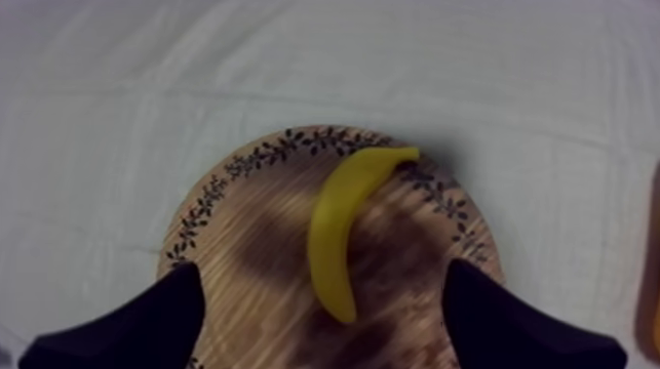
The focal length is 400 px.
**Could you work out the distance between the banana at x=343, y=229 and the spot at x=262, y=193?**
They're about 8.5 centimetres apart.

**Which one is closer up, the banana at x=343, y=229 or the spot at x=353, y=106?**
I'd say the banana at x=343, y=229.

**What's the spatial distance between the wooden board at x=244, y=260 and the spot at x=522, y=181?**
25.2 centimetres or so.

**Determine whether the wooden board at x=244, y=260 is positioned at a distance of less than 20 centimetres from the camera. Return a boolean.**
false

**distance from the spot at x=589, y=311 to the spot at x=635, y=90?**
Around 22.6 centimetres, point to point.

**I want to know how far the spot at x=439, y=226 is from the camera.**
Depth: 31.3 centimetres.

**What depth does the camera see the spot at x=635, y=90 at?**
That's 31.1 centimetres.

